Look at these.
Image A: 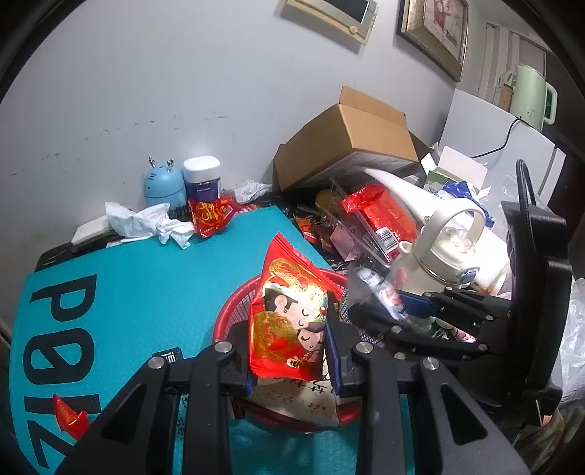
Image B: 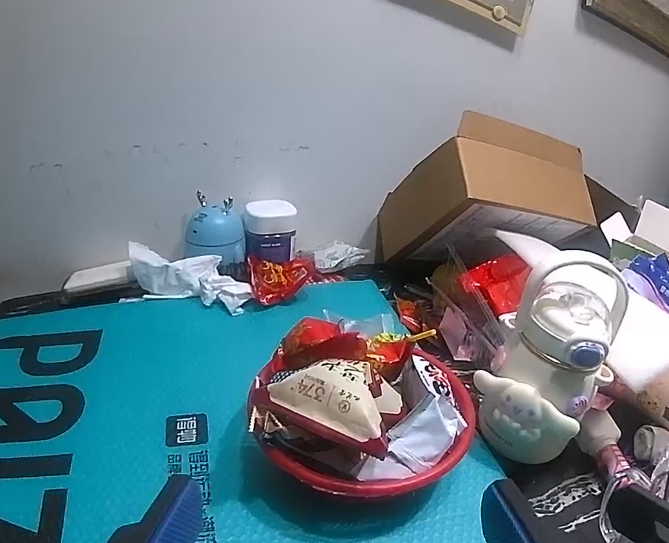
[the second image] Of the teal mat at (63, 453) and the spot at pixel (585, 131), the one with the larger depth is the spot at pixel (585, 131).
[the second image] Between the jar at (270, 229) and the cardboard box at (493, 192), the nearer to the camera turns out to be the cardboard box.
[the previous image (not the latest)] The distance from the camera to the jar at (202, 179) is 37.7 cm.
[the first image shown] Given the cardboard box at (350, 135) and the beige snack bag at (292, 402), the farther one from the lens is the cardboard box.
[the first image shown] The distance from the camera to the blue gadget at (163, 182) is 33.4 cm.
